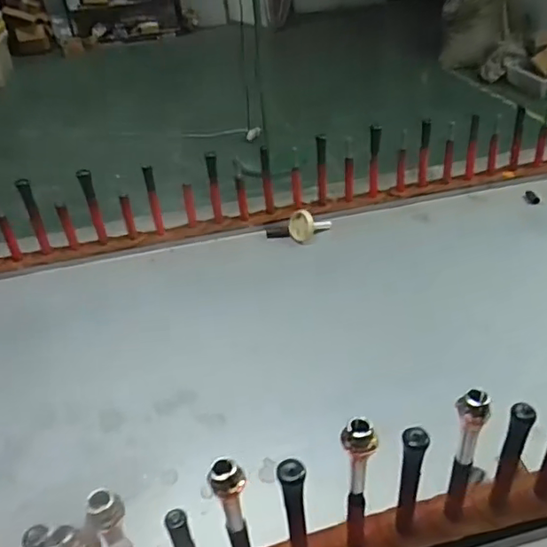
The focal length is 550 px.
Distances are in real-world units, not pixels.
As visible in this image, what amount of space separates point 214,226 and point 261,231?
9.3cm

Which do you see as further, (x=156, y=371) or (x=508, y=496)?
(x=156, y=371)

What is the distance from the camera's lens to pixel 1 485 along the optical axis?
2.121ft

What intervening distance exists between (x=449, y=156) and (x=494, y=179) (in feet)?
0.542

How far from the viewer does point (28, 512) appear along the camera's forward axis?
0.609 metres

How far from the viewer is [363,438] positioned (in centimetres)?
43.6

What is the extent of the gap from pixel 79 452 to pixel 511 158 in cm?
110.0

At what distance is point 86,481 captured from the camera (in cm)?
63.7

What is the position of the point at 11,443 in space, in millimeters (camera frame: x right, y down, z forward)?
(-332, 215, 701)

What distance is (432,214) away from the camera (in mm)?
1147

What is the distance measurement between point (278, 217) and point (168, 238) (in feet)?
0.730

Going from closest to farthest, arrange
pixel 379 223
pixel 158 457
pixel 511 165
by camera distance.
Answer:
pixel 158 457, pixel 379 223, pixel 511 165

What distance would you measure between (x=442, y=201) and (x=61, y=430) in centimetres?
84.6

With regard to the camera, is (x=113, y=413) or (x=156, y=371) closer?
(x=113, y=413)

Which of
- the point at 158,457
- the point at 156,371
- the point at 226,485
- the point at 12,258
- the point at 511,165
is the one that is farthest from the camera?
the point at 511,165

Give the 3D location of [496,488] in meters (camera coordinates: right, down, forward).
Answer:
(0.225, 0.218, 0.560)

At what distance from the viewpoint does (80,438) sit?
2.275 ft

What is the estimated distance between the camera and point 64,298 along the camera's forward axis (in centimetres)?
96.2

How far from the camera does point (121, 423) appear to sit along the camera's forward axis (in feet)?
2.322

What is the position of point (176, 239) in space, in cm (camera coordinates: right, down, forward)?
(-18.7, -6.5, 107.1)

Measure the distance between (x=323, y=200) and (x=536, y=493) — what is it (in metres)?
0.695

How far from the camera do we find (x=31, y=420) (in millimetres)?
735

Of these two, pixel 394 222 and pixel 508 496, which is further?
pixel 394 222
